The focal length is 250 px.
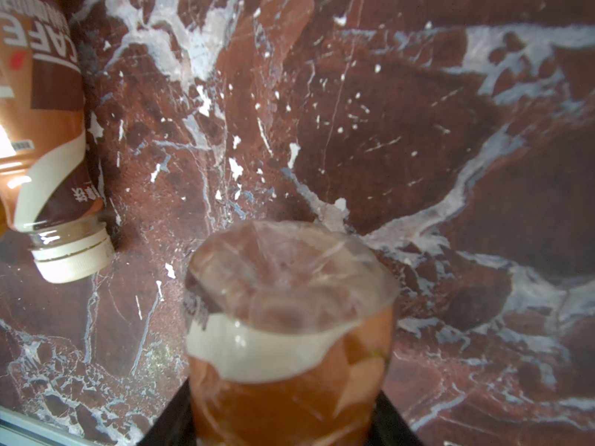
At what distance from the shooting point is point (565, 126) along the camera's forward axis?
9.4 centimetres

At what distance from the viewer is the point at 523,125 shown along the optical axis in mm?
96

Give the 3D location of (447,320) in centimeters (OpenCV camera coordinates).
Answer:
(6.5, 4.0, 11.5)

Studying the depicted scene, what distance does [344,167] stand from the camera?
0.109m

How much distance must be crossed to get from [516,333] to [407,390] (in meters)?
0.052

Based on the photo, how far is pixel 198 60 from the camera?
0.110 meters

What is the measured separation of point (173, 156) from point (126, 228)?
0.051 meters

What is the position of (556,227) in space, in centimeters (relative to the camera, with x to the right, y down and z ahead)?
(9.5, 0.2, 10.1)

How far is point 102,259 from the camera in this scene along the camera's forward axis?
0.124m

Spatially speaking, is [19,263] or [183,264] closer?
[183,264]

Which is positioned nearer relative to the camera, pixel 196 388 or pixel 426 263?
pixel 196 388

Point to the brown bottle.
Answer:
[287,309]

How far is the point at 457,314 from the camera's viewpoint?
0.114 meters

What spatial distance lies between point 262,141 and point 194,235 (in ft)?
0.192

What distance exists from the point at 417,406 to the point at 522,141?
11.6 centimetres

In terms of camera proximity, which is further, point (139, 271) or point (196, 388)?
point (139, 271)

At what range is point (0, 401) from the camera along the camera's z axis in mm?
198

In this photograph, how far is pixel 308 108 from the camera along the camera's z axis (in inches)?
4.20
